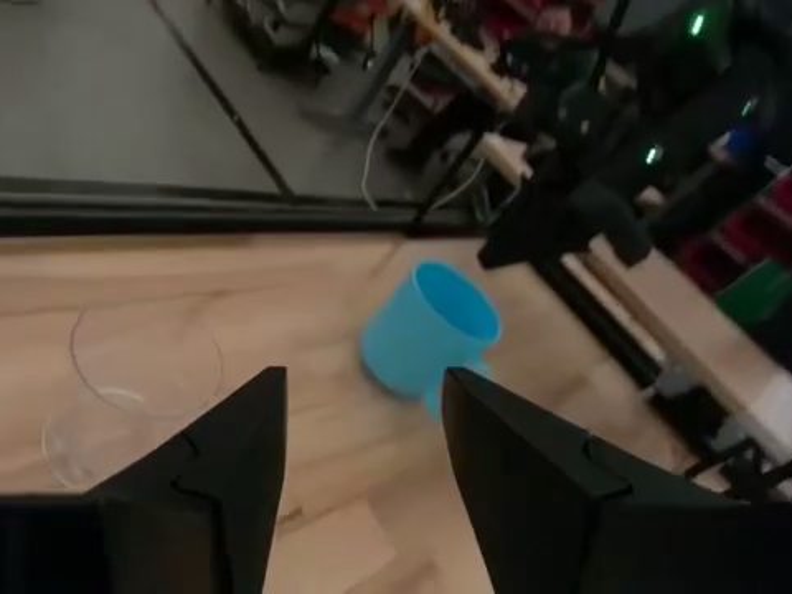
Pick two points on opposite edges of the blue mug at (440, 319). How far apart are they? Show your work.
Actual size ~ 11.3 cm
Edge pixels: (379, 381), (474, 287)
Size in pixels = sqrt((474 - 379)**2 + (381 - 287)**2) = 134 px
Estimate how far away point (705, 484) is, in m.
0.624
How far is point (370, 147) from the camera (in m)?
3.064
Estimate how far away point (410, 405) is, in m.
0.453
